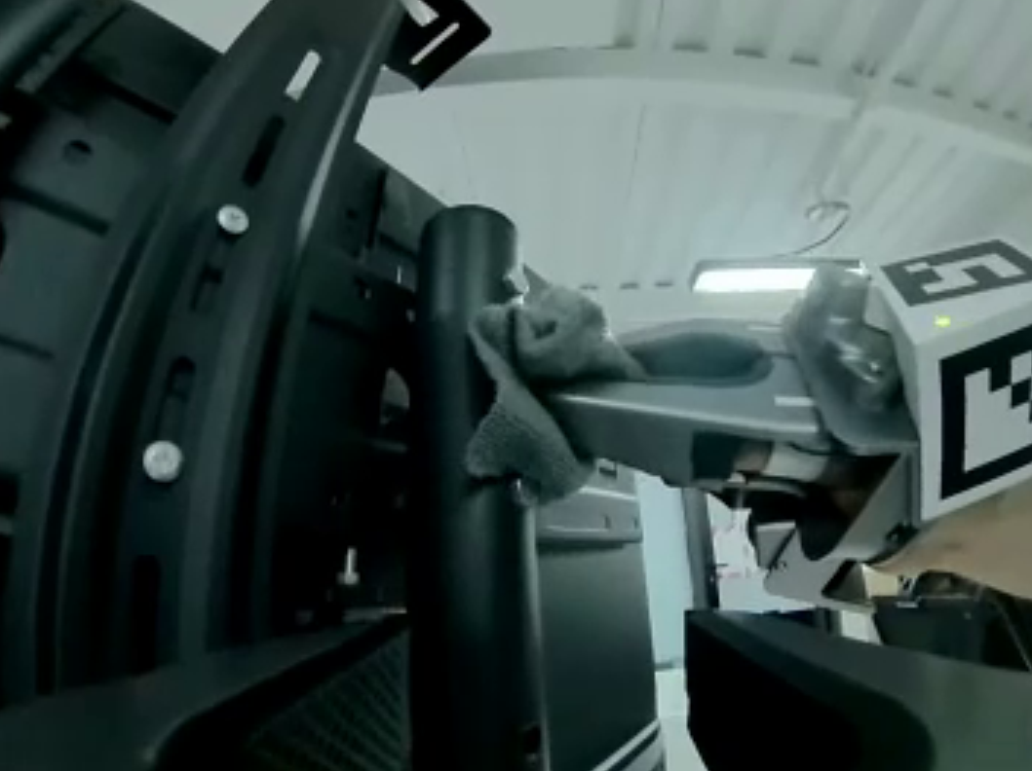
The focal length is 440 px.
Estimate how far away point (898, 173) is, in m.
1.76
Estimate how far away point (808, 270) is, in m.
1.92
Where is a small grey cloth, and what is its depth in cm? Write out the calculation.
Location: (548, 340)
Edges: (489, 477), (586, 297)
Span in the image = sqrt((586 - 489)**2 + (477 - 297)**2) = 204 px
Actual span ~ 7.4 cm
Depth = focal length * actual span / span in the image = 440 * 7.4 / 204 = 16.0 cm
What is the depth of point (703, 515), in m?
2.77
